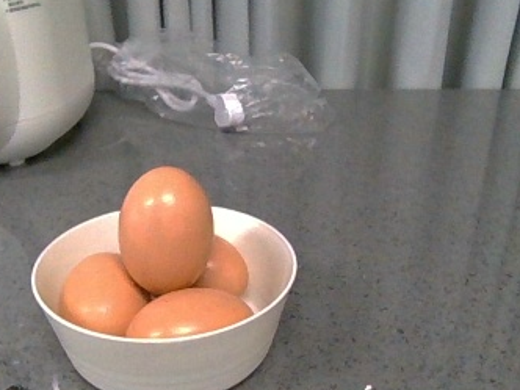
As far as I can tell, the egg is 10.2 inches from the camera.
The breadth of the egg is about 1.6 inches.
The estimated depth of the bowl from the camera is 10.1 inches.
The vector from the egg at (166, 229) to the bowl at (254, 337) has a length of 2.3 inches.
